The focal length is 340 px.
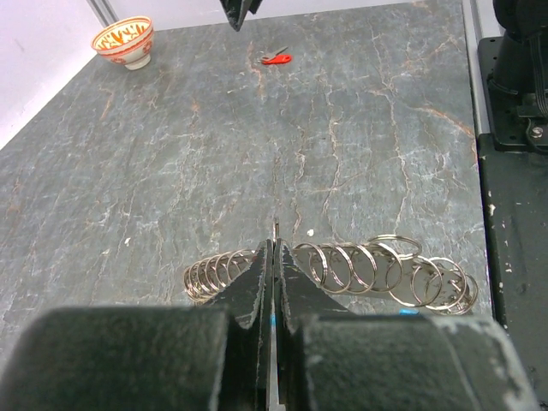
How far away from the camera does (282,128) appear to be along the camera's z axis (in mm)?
424

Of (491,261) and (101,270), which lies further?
(101,270)

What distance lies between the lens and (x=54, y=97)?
626 mm

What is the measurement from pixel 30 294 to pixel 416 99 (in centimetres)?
48.7

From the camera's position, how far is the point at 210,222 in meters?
0.36

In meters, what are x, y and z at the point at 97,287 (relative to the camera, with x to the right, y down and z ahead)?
(-0.185, 0.082, 0.339)

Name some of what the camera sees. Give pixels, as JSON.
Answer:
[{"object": "keyring", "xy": [342, 270]}, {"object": "blue tag", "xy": [409, 311]}]

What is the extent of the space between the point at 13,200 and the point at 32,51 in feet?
1.11

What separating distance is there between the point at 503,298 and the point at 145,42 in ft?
2.10

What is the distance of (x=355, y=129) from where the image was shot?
39.4cm

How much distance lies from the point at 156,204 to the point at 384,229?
255mm

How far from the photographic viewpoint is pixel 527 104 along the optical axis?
0.34 meters

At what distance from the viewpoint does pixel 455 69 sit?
422mm

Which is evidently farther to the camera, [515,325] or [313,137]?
[313,137]

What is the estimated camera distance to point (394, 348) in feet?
0.10

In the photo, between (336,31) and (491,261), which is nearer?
(491,261)

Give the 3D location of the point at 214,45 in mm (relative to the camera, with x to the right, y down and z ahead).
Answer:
(-118, -294, 609)

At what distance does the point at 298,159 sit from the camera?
385mm
